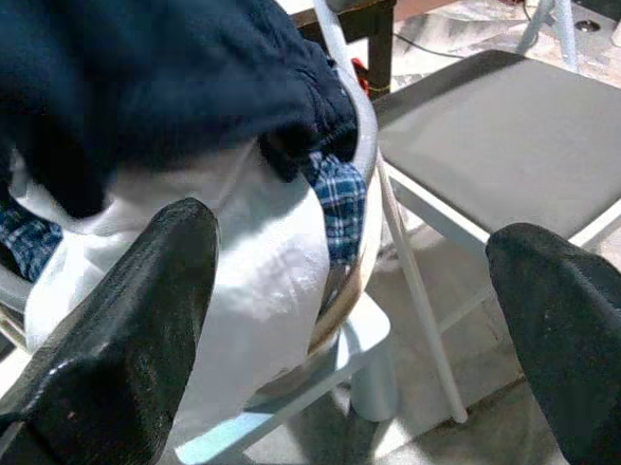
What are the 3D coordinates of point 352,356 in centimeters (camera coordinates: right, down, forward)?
(5.4, 15.8, 54.0)

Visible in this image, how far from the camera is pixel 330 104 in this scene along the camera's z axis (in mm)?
334

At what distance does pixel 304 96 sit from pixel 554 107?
0.517m

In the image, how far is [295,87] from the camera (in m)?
0.251

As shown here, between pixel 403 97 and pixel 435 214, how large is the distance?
0.246m

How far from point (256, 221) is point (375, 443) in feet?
2.046

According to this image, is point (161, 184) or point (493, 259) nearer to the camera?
point (493, 259)

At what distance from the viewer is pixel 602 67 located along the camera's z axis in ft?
4.362

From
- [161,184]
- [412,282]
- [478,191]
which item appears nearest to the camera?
[161,184]

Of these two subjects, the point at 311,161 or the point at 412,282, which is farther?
the point at 412,282

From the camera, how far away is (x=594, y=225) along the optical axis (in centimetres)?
46.6

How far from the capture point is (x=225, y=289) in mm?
242

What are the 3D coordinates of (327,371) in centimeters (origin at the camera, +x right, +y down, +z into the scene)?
(2.1, 17.3, 53.0)

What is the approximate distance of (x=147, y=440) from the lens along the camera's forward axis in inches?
2.67

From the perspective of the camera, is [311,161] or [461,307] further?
[461,307]

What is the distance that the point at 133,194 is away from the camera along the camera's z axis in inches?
8.72

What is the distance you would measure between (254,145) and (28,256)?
0.162 meters

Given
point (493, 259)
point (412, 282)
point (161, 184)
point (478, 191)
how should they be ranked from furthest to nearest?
point (412, 282) → point (478, 191) → point (161, 184) → point (493, 259)

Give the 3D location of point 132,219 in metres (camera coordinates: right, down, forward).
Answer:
(-0.095, -0.007, 0.229)

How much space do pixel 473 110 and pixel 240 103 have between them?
511 millimetres

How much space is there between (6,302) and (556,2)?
82.9cm

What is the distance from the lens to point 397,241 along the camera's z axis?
0.598 m

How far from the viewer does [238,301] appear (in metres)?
0.244
